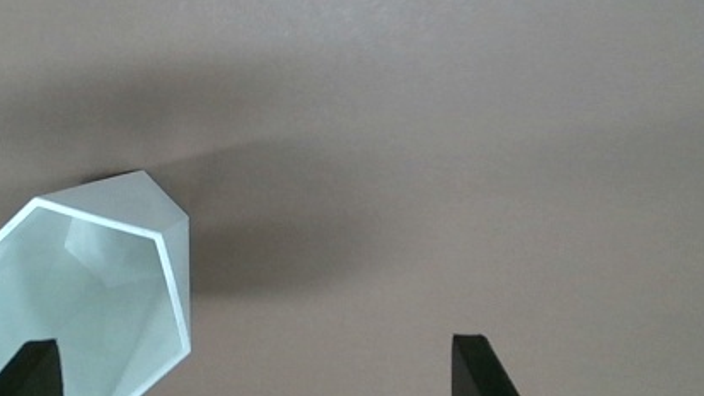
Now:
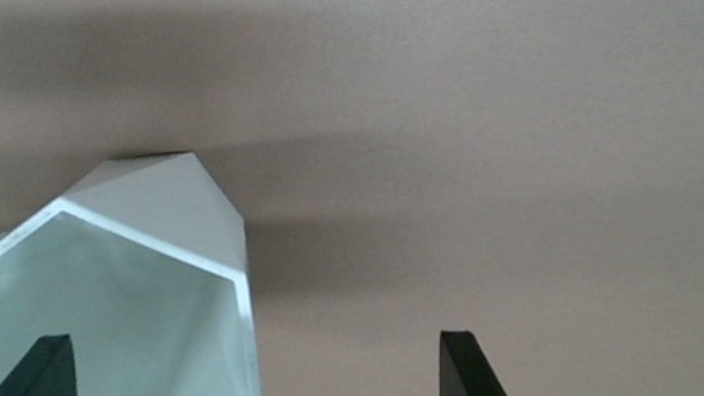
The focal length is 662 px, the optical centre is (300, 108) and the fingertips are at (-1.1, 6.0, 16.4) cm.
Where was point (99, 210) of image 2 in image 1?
[65, 204]
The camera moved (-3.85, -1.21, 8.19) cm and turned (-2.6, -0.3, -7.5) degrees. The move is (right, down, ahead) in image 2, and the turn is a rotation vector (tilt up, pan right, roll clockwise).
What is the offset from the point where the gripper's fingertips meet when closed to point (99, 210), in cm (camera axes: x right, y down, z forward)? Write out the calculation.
In image 1: (65, 204)
Lens distortion: small
Without the rotation = (65, 204) rotated by (2.6, 0.3, 7.5) degrees = (61, 142)
Parallax in y = 142 - 210 = -68 px
Pixels from centre = 142 - 108 = 34 px
Depth = (focal length * move down - pixels from centre * move ahead) / parallax = (662 * (-1.21) - 34 * 8.19) / (-68) = (-801.02 - 278.46) / (-68) = -1079.48 / (-68) = 15.9 cm
Right of the camera = (x - centre x) * depth / focal length = (99 - 300) * 15.9 / 662 = -4.8 cm
Down from the camera = (y - centre y) * depth / focal length = (210 - 108) * 15.9 / 662 = 2.4 cm
From the fingertips = (right, down, depth) - fingertips = (-4.8, 2.4, 15.9) - (-1.1, 6.0, 16.4) = (-3.7, -3.6, -0.5) cm
Between the fingers? no
